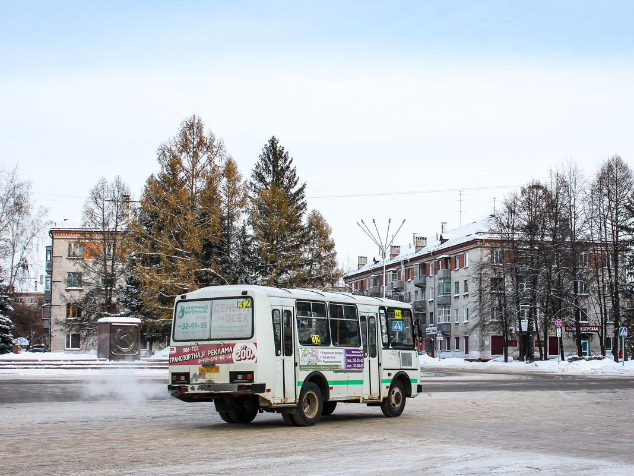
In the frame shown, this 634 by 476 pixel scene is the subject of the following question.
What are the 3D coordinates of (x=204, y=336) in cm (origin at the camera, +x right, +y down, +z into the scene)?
(-204, 178, 1460)

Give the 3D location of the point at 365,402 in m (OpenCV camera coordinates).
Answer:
(1.02, 3.41, 16.66)

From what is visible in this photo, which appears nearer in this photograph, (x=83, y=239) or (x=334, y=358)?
(x=334, y=358)

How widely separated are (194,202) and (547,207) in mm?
24826

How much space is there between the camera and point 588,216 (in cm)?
5428

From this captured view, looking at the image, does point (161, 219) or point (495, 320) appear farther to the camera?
point (495, 320)

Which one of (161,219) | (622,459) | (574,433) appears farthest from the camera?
(161,219)

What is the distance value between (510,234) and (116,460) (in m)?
51.4

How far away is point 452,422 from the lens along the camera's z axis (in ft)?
51.9

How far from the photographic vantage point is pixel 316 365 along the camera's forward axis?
15.1 m

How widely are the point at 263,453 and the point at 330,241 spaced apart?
145 ft

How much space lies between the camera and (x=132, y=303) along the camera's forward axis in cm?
5464

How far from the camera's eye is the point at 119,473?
898 centimetres

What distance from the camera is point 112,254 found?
5982 centimetres

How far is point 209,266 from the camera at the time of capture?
47.7m

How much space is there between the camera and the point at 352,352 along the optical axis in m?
16.1

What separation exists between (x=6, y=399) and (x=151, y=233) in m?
26.3

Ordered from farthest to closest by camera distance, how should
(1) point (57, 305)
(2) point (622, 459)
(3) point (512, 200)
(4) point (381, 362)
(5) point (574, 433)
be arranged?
1. (1) point (57, 305)
2. (3) point (512, 200)
3. (4) point (381, 362)
4. (5) point (574, 433)
5. (2) point (622, 459)

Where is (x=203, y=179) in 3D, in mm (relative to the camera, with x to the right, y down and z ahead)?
(-6639, -3450, 47217)

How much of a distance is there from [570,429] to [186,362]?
7.05 metres

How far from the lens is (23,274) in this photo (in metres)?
61.5

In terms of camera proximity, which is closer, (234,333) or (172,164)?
(234,333)

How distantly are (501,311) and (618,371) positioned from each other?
49.3ft
